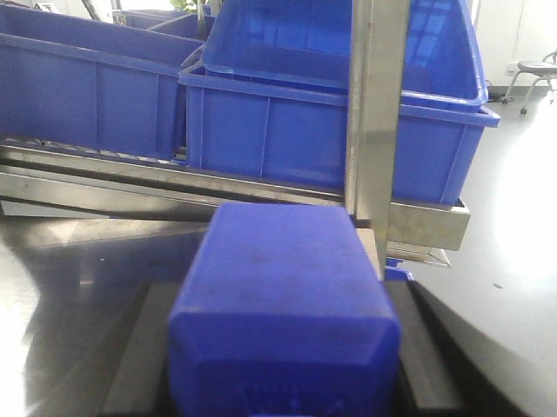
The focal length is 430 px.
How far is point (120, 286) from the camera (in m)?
0.49
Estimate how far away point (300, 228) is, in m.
0.11
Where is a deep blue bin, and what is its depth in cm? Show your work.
Pixel: (283, 327)
Endpoints: (172, 310), (392, 310)
Apparent span = 392 - 172 = 220 px
Physical span: about 3.9 cm
Depth = focal length * physical span / apparent span = 430 * 3.9 / 220 = 7.6 cm
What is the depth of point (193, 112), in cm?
65.8
